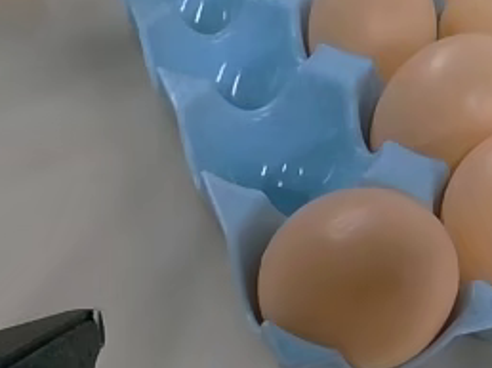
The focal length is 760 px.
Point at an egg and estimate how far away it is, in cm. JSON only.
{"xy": [361, 279], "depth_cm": 14.6}
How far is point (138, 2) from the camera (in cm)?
24.4
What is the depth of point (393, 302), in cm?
14.6
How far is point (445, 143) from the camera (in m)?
0.187
